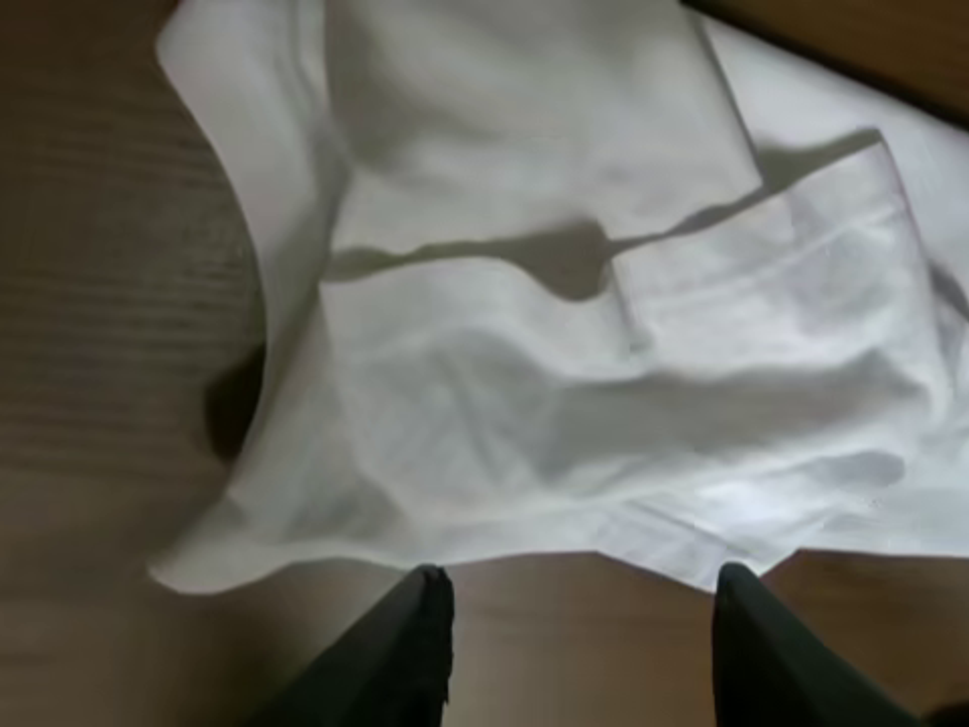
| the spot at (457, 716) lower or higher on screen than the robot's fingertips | lower |
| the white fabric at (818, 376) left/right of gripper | right |
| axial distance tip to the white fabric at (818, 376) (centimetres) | 10.3 |
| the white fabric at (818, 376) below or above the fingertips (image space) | above |
